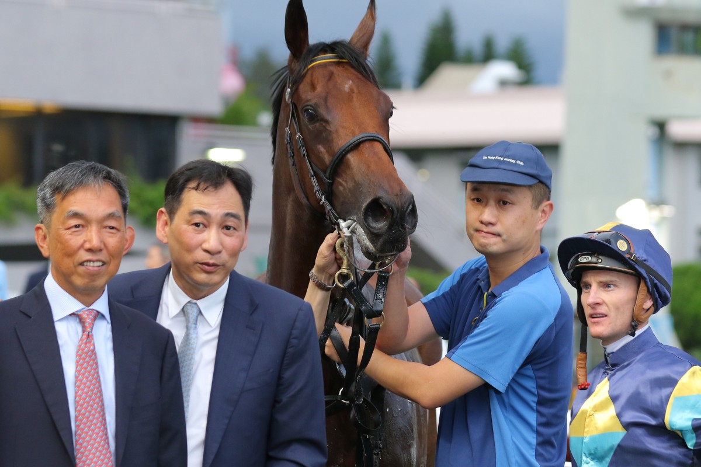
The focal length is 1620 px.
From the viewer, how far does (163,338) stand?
434 centimetres

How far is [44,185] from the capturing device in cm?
425

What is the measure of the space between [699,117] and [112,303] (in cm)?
2759

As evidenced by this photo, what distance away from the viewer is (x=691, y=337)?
38.1m

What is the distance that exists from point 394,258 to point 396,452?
108 cm

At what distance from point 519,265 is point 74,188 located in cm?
177

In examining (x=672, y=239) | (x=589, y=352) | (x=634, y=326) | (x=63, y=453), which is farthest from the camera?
(x=672, y=239)

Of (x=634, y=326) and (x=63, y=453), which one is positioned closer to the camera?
(x=63, y=453)

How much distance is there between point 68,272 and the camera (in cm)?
412

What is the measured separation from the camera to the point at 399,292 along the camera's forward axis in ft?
18.7

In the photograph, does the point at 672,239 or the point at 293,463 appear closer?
the point at 293,463

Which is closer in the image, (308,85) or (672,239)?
(308,85)

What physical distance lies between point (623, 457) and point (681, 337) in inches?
1354

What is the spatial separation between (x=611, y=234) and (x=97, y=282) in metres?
1.74

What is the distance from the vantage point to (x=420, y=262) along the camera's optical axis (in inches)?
1670

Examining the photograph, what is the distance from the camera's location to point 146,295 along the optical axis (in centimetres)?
477

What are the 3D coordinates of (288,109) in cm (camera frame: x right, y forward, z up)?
(-24, 626, 48)

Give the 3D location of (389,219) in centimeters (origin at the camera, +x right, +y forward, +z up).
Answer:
(13, 517, 4)

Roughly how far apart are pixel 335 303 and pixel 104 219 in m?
1.76

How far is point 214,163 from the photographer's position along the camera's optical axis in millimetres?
4742

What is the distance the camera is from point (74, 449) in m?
3.95

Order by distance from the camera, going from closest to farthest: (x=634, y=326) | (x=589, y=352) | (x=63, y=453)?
(x=63, y=453) < (x=634, y=326) < (x=589, y=352)

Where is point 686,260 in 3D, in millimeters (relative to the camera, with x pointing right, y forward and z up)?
(10889, 52687, -862)
